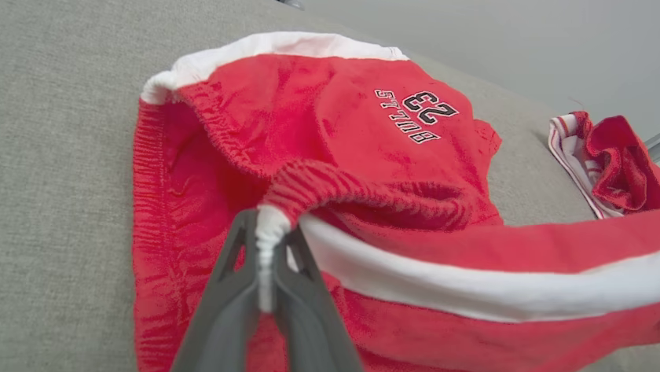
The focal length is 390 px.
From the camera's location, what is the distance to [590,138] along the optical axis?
1.334 ft

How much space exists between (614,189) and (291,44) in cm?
33.5

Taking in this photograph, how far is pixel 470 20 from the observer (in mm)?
745

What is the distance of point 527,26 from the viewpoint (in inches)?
30.40

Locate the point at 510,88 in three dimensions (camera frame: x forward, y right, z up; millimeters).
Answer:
(894, 388, 212)

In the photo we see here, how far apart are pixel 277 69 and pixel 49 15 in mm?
145

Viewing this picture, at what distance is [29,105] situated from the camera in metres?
0.171

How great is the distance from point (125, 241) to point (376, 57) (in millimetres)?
271

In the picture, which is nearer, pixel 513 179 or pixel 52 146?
pixel 52 146

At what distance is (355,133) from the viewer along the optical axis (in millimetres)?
257

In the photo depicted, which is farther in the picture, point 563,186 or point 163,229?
point 563,186

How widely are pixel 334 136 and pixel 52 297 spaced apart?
16.9cm

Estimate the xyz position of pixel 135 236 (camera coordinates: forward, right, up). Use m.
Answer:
(0.159, -0.086, -0.022)

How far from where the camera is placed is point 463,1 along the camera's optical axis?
712 millimetres

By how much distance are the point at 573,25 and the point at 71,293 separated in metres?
0.923

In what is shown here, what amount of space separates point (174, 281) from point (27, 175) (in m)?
0.082

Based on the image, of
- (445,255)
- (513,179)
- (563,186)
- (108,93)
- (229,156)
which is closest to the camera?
(445,255)

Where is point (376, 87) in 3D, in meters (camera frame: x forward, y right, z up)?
(0.316, 0.036, 0.079)

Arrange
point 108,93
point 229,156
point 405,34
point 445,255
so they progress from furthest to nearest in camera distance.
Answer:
point 405,34 > point 108,93 > point 229,156 > point 445,255

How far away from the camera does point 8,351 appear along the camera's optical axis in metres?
0.118

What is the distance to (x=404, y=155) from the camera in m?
0.266

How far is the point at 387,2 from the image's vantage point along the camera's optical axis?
0.694 metres

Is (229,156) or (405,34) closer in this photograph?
(229,156)
